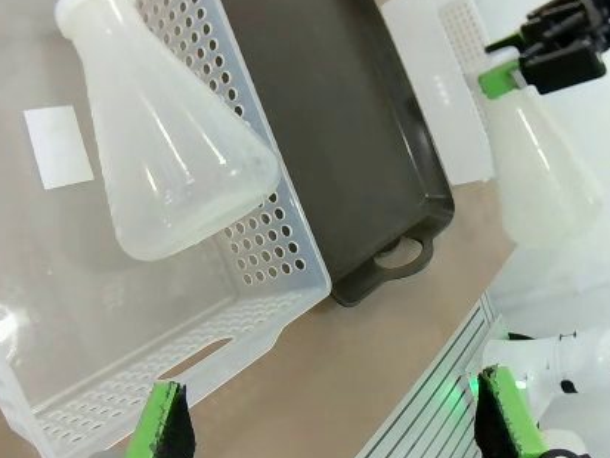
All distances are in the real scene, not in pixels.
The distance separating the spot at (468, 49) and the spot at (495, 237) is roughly 31 cm.
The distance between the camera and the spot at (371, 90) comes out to 60 cm.
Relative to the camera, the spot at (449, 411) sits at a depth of 86 cm.
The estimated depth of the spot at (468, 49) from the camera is 82 cm.
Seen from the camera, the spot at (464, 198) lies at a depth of 74 cm.
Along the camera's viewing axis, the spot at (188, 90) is 29 cm out.
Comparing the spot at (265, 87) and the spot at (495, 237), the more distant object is the spot at (495, 237).
